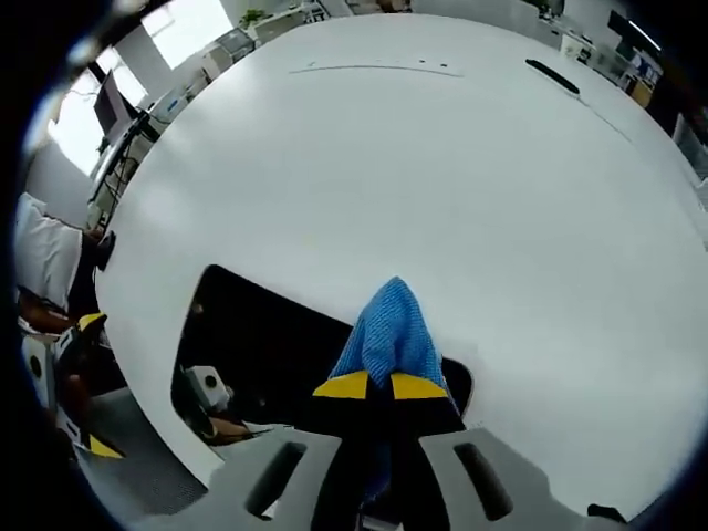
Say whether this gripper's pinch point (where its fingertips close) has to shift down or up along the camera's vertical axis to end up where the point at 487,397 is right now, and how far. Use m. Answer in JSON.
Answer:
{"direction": "down", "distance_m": 0.026}

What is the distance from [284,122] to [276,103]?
71 mm

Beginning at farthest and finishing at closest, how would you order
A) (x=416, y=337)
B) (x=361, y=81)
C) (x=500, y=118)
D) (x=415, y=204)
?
(x=361, y=81) → (x=500, y=118) → (x=415, y=204) → (x=416, y=337)

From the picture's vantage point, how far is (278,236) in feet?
0.57

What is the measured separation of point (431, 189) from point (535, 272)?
0.329ft

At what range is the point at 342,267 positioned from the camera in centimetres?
15.7

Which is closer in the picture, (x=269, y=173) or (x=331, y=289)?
(x=331, y=289)

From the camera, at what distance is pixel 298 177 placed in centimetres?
19.1

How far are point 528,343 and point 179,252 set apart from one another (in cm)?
32.7

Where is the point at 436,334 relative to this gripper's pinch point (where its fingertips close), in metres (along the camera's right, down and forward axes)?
(0.031, -0.015, 0.006)

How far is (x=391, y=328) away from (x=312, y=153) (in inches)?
7.03

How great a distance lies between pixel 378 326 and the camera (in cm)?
10.5

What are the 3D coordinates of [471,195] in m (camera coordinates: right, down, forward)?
(0.081, -0.056, 0.160)

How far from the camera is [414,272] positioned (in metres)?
0.15

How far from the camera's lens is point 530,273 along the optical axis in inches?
5.32

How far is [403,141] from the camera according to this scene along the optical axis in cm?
18.7

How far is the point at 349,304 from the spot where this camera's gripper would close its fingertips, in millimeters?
44

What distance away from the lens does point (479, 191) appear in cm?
16.0

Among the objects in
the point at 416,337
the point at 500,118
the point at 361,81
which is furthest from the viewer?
the point at 361,81

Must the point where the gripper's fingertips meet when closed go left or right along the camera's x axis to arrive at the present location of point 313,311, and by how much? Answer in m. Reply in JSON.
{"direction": "left", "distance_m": 0.046}

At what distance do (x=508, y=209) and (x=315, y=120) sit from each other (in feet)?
0.71

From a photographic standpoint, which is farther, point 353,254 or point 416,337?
point 353,254

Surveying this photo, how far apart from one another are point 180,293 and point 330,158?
19.7 centimetres

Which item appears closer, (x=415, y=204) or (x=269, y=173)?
(x=415, y=204)

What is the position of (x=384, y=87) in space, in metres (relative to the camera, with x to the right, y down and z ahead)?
(0.023, -0.224, 0.225)

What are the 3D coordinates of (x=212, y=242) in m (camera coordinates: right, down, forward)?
(-0.146, -0.024, 0.187)

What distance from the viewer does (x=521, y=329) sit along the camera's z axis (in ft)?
0.41
